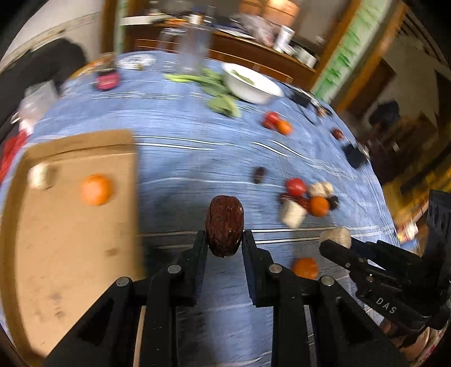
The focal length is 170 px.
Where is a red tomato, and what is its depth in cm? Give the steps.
Pixel: (296, 187)
Opposite edges: (292, 178), (300, 196)
Apparent span = sqrt((300 - 292)^2 + (196 - 178)^2) = 20 px
Actual span: about 2.9 cm
Distance from the camera = focal length * actual span / apparent span = 170 * 2.9 / 20 = 24.6 cm
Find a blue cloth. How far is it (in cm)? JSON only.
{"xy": [198, 154], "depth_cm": 23.8}
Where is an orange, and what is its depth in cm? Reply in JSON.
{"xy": [96, 186], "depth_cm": 14.6}
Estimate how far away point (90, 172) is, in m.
0.177
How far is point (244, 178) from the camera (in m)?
0.245
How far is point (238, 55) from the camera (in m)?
0.704
